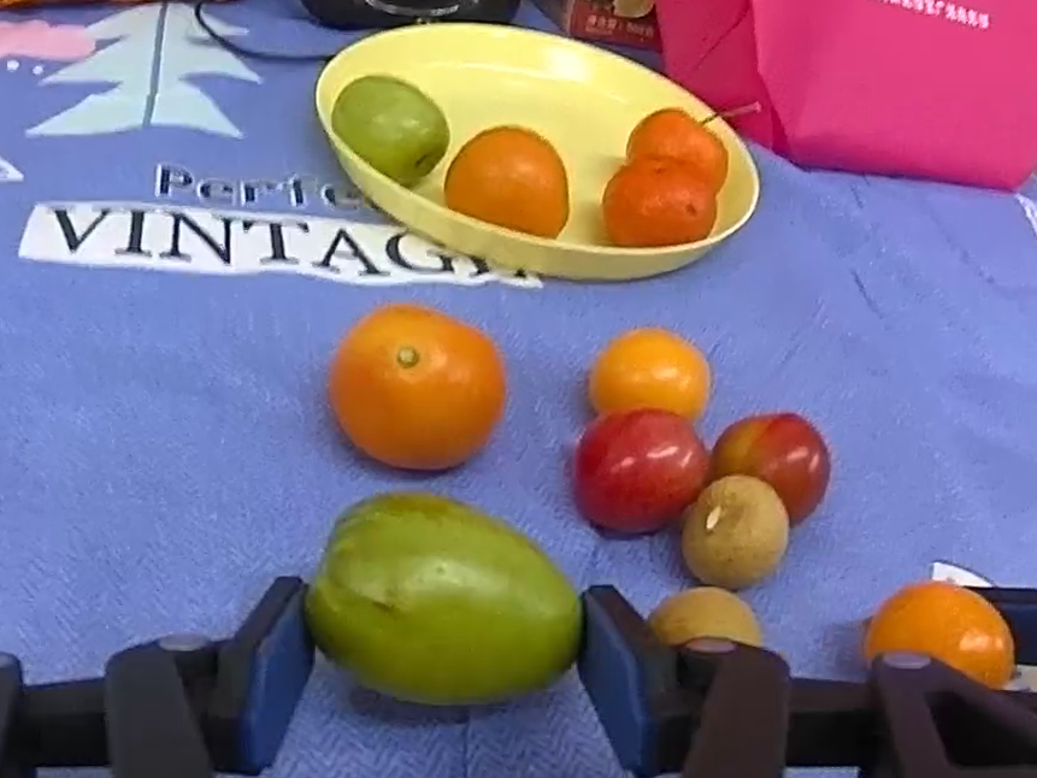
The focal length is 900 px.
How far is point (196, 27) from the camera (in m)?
0.42
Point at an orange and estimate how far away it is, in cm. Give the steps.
Position in the image: (414, 381)
Edges: (335, 355), (496, 424)
Apparent span = √((496 − 335)² + (424 − 355)²) = 175 px
True span ≈ 4.1 cm
Depth = focal length × true span / apparent span = 900 × 4.1 / 175 = 21.1 cm
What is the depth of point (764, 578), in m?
0.21
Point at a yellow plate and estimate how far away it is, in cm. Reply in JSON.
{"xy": [488, 76], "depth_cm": 41.0}
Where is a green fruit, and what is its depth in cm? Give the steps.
Position in the image: (428, 599)
Edges: (321, 559), (574, 657)
Apparent span = √((574 − 321)² + (657 − 559)²) = 271 px
True span ≈ 4.4 cm
Depth = focal length × true span / apparent span = 900 × 4.4 / 271 = 14.6 cm
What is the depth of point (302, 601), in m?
0.14
